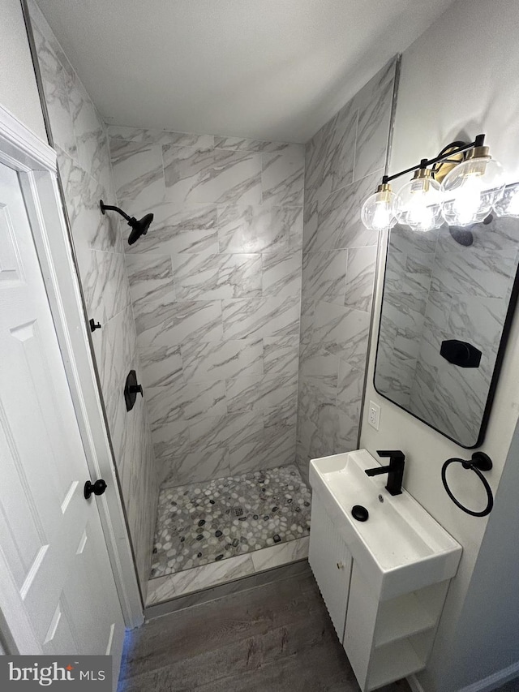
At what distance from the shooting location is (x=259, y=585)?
1.61 meters

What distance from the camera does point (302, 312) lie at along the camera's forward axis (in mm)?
2176

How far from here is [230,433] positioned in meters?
2.35

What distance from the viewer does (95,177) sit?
1313mm

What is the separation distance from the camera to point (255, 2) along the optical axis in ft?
2.79

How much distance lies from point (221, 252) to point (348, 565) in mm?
1920

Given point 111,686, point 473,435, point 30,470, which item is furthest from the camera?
point 111,686

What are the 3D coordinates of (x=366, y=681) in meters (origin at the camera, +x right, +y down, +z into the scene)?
(0.43, 1.36, 1.09)

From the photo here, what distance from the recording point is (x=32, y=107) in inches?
30.8

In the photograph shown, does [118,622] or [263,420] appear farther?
[263,420]

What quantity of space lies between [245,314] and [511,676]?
2.31 metres

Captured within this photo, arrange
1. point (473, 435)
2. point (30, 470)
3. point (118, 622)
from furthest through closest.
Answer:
point (118, 622), point (473, 435), point (30, 470)

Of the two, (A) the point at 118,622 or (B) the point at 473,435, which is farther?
(A) the point at 118,622

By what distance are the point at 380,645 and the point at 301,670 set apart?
0.48 m

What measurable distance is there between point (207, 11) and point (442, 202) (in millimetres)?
1001

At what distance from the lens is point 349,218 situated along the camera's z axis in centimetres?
150

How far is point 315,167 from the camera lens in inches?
70.9

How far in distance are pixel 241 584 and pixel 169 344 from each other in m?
1.61

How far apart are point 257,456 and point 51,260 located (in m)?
2.15

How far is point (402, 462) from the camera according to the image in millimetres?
1186

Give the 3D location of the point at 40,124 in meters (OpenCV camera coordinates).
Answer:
(-0.68, -0.69, 0.83)

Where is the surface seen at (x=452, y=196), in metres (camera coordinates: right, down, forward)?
(0.64, -0.50, 0.89)

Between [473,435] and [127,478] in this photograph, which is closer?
[473,435]
